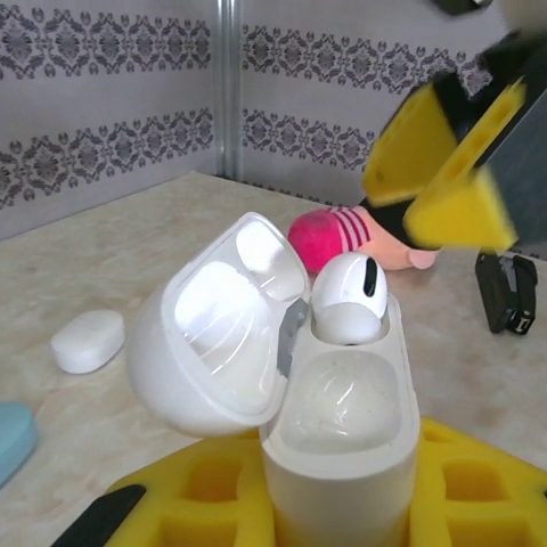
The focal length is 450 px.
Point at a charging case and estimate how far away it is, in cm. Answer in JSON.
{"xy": [342, 457], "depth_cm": 5.4}
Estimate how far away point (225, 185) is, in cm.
74.4
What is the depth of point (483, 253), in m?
0.549
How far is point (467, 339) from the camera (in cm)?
43.6
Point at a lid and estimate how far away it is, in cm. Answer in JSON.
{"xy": [217, 331], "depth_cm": 6.4}
